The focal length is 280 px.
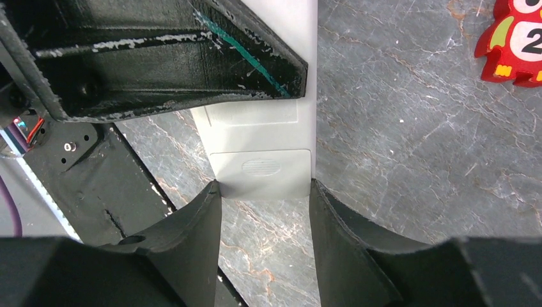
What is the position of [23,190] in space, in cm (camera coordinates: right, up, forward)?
(-28.8, -4.3, 32.1)

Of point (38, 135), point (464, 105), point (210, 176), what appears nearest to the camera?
point (464, 105)

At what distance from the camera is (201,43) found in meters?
0.084

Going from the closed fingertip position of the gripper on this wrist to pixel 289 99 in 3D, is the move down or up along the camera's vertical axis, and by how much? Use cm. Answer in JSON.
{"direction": "up", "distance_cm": 3.9}

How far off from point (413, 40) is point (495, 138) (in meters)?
0.099

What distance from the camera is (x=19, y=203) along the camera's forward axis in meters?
0.325

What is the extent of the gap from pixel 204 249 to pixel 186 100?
51 mm

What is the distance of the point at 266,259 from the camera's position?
0.870 ft

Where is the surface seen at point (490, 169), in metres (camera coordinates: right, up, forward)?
(0.174, -0.012, 0.216)

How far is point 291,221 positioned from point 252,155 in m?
0.144

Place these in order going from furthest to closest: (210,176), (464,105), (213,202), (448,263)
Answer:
(210,176) → (464,105) → (213,202) → (448,263)

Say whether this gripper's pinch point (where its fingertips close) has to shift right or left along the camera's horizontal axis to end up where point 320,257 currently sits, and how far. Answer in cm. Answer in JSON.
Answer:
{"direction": "right", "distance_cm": 2.1}

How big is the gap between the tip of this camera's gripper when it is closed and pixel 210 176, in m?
0.132

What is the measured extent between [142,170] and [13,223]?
0.636ft

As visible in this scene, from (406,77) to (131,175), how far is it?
27.6cm

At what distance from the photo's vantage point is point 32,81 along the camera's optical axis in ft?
0.255

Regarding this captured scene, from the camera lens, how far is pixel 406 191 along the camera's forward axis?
231mm

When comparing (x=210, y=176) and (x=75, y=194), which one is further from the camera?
(x=75, y=194)

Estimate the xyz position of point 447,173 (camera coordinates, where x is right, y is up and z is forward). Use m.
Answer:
(0.144, -0.016, 0.223)

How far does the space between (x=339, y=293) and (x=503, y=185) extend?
0.212m

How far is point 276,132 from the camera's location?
119mm

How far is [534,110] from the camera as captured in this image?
0.205 m

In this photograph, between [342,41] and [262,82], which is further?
[342,41]

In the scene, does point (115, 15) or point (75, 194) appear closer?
point (115, 15)

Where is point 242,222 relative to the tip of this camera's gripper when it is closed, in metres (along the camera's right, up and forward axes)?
(-0.025, -0.049, 0.117)

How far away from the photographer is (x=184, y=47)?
84 mm

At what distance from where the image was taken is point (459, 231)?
0.225 m
